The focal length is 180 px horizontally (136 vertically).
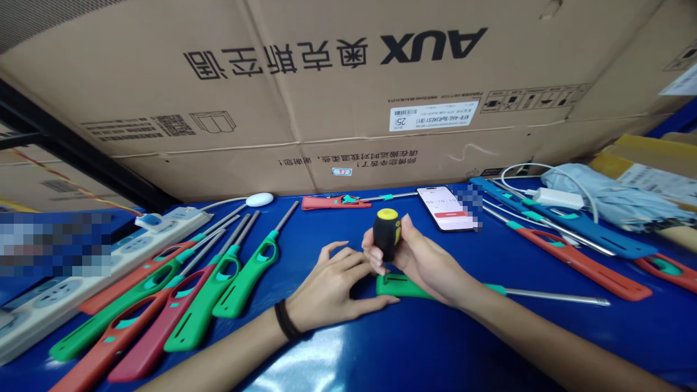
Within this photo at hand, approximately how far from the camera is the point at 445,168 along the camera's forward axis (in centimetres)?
40.6

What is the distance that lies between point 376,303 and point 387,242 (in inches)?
4.91

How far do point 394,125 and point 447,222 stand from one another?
9.94 inches

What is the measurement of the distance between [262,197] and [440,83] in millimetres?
441

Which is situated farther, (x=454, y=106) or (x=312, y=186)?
(x=312, y=186)

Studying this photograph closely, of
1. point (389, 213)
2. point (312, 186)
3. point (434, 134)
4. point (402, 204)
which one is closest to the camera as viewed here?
point (389, 213)

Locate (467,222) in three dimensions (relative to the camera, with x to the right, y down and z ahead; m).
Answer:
(0.220, 0.064, 0.321)

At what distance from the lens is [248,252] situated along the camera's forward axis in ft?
1.073

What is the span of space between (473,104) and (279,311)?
0.469m

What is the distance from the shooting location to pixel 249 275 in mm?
266

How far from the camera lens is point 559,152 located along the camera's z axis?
15.95 inches

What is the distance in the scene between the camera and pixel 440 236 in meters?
0.315

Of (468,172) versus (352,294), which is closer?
(352,294)

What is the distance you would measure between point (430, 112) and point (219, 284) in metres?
0.477

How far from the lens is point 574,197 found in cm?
34.0

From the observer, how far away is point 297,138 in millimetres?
331

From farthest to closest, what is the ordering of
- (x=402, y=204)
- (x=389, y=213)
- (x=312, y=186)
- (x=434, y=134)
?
(x=312, y=186), (x=402, y=204), (x=434, y=134), (x=389, y=213)

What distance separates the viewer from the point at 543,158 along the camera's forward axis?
1.352 feet

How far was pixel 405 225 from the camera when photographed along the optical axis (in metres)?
0.156

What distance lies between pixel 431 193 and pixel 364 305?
313 millimetres

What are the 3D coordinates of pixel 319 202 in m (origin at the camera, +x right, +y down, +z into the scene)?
(-0.063, 0.019, 0.393)

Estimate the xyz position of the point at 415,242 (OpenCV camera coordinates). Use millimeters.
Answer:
(59, 54, 154)
